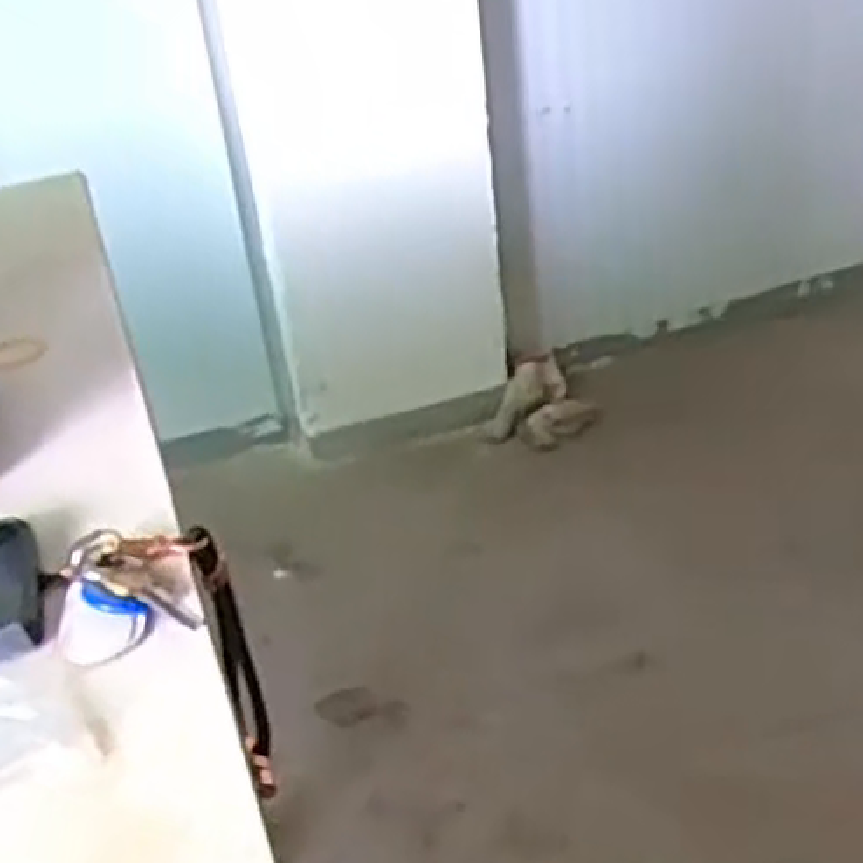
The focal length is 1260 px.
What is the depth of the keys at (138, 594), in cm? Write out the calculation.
Endpoints: (59, 625), (205, 625)
True span: about 5.4 cm
Apparent span = 205 - 59 = 146 px
Distance from the camera = focal length * true span / apparent span = 1260 * 5.4 / 146 = 46.6 cm
